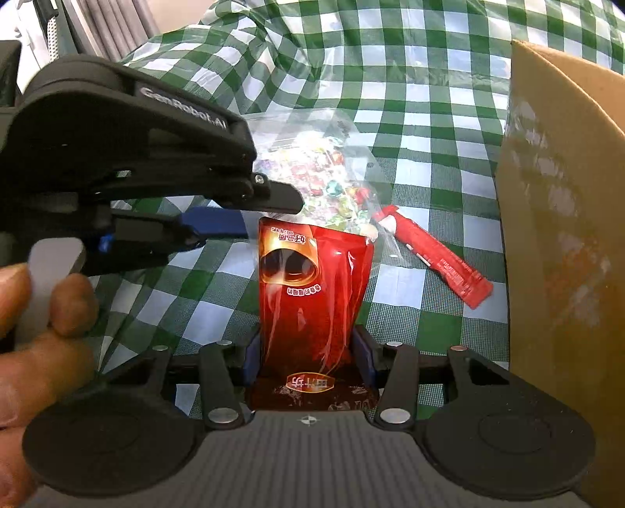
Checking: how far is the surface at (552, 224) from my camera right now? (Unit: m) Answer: 0.107 meters
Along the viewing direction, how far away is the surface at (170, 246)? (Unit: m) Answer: 0.152 meters
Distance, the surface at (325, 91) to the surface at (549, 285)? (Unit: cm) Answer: 38.3 centimeters
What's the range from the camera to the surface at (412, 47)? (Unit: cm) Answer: 30.5 centimeters
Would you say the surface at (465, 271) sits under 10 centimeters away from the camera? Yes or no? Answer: no
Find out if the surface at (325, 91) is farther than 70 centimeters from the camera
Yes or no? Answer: no
